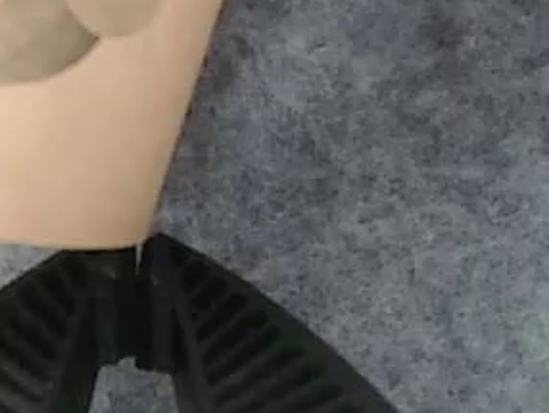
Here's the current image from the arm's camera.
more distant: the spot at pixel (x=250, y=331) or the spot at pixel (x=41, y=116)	The spot at pixel (x=250, y=331)
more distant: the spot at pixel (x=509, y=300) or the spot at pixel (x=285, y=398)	The spot at pixel (x=509, y=300)
